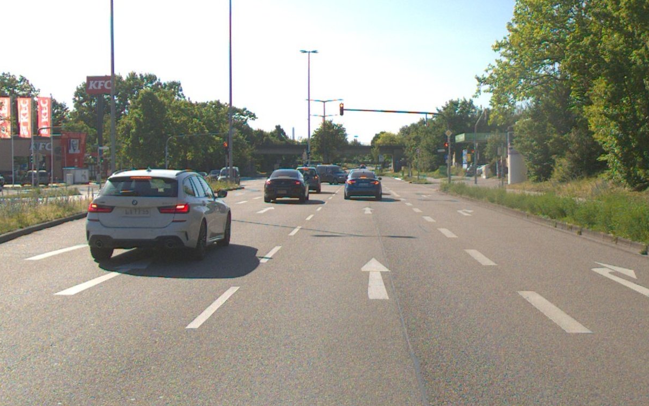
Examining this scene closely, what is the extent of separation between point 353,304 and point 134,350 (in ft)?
10.3

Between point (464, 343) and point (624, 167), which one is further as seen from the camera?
point (624, 167)

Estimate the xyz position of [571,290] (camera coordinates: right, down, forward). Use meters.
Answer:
(3.22, 1.08, 11.18)

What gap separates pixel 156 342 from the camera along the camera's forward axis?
7767 millimetres

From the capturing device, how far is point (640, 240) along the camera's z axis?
1728cm

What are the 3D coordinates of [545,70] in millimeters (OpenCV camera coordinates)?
(13172, -7495, 50826)

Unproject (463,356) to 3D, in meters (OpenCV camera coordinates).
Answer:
(1.15, 1.21, 7.16)

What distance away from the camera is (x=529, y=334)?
8.30 metres

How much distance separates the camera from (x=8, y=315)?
357 inches

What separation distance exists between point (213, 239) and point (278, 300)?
561 centimetres

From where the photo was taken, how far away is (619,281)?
12.2 metres

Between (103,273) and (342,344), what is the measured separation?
6112 millimetres

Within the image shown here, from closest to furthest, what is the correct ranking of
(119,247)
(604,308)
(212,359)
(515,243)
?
1. (212,359)
2. (604,308)
3. (119,247)
4. (515,243)

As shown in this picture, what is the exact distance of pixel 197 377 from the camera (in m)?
6.73

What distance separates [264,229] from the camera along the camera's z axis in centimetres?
2206

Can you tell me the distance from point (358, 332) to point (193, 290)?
3.43 m

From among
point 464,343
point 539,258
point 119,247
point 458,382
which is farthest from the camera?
point 539,258

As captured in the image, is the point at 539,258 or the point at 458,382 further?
the point at 539,258

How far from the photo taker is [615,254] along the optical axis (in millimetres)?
16124

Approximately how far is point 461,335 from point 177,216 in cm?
664

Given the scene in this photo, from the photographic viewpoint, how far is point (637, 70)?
103ft

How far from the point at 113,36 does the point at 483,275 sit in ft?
82.6

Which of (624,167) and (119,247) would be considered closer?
(119,247)
